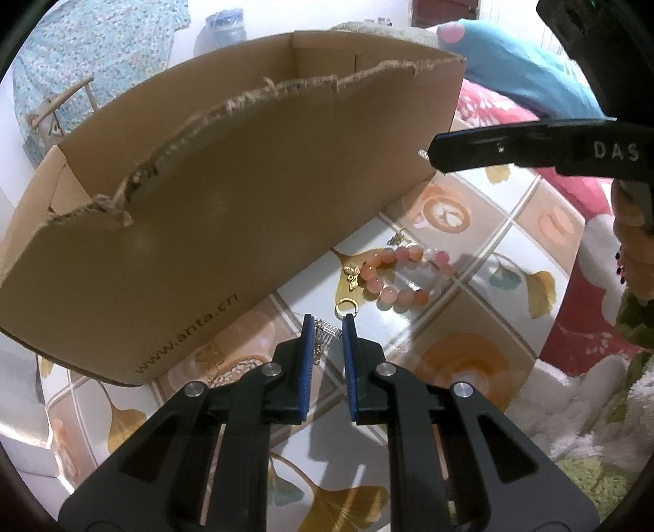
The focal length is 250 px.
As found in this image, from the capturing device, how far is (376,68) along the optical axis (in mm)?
81

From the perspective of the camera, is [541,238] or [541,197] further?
[541,197]

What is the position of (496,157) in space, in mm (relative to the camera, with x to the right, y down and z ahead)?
(77, -48, 90)

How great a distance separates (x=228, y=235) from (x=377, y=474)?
130mm

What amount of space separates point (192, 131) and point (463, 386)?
0.109 metres

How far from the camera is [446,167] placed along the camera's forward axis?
11.3 cm

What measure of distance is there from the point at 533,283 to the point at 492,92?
37.8cm

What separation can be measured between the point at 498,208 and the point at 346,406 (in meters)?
0.200

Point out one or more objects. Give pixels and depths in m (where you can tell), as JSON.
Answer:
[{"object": "gold ring", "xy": [346, 307]}, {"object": "small silver earring", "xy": [327, 330], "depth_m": 0.134}, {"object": "gold charm", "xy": [352, 275], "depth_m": 0.152}, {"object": "box", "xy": [204, 213], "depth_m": 0.076}, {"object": "pink bead bracelet", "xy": [403, 278]}]

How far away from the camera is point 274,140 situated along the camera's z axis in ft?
0.248

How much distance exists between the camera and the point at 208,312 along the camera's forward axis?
0.113m

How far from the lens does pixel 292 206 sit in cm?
10.7

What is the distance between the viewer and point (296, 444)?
9.9cm

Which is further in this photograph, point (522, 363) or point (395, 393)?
point (522, 363)

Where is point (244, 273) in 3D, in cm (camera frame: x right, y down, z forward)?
(-4.0, 0.6, 11.4)

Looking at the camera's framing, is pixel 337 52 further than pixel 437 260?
Yes

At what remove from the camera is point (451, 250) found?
0.529 feet

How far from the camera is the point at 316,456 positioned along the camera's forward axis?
95 millimetres
